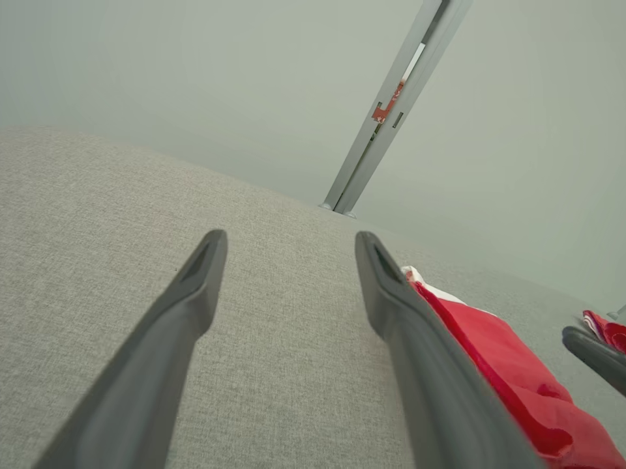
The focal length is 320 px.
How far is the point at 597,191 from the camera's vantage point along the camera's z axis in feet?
2.689

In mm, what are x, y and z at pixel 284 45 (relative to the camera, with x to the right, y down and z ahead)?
(-54, -365, 594)

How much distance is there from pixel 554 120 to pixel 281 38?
607mm

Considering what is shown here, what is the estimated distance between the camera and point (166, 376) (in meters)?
0.062

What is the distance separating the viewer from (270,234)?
340 millimetres

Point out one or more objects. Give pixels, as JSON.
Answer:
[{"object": "garment", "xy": [510, 370]}]

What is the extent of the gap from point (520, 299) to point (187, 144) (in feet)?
2.236

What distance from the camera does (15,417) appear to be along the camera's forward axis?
0.452ft

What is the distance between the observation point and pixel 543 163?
0.767 meters

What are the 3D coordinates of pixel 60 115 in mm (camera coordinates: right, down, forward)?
(-555, -264, 630)

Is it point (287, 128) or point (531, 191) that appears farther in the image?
point (531, 191)

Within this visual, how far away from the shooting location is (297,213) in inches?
16.24

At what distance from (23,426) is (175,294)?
145mm

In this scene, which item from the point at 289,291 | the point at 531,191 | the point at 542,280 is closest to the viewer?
the point at 289,291

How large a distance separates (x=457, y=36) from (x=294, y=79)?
1.047 feet

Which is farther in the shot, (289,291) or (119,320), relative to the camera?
(289,291)

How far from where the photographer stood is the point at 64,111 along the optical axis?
62.6cm

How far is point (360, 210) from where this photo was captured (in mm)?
813
